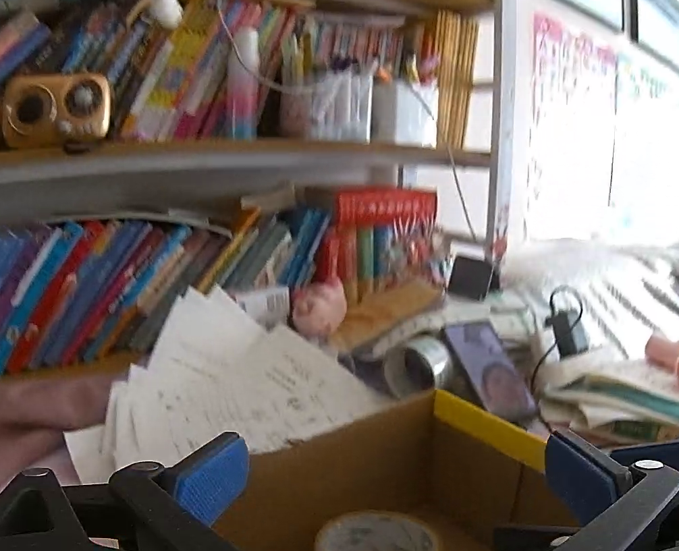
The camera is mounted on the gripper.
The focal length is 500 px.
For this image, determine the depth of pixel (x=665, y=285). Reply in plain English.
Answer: The estimated depth of pixel (x=665, y=285) from the camera is 1.42 m.
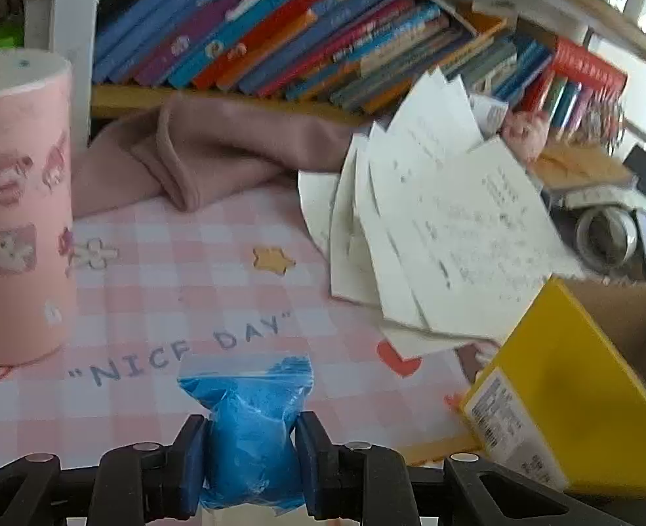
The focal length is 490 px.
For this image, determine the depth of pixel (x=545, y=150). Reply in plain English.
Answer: The estimated depth of pixel (x=545, y=150) from the camera is 0.71 m.
